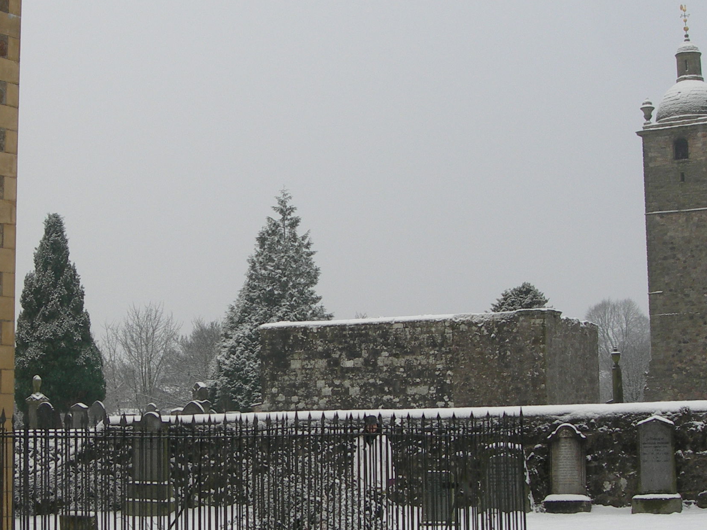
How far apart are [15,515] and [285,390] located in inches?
754

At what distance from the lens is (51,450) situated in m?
13.5

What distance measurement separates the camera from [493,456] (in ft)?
39.2

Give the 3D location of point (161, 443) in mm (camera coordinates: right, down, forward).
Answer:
(-2260, 2104, 13156)

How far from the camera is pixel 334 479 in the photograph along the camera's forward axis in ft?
34.1

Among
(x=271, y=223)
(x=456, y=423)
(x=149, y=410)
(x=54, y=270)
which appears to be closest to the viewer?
(x=456, y=423)

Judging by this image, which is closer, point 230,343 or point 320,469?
point 320,469

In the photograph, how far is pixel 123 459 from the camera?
10.1m

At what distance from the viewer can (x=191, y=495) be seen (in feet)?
29.9

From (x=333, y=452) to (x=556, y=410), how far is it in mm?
10917

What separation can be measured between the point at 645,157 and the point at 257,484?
3984cm

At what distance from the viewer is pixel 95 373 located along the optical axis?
1592 inches

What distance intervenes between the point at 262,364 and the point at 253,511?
74.0 ft

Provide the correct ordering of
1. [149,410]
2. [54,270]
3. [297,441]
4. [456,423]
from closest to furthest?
[297,441], [456,423], [149,410], [54,270]

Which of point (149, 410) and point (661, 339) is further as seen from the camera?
point (661, 339)

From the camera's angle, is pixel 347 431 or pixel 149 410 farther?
pixel 149 410

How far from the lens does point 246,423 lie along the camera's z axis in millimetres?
12486

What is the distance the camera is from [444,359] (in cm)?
3036

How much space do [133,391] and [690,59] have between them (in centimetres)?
3841

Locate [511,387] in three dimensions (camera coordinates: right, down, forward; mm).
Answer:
(4057, 3153, 29496)

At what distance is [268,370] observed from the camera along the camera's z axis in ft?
105

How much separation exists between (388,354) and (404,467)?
65.8 ft

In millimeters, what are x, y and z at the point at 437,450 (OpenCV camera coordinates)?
(820, 1827, 11247)
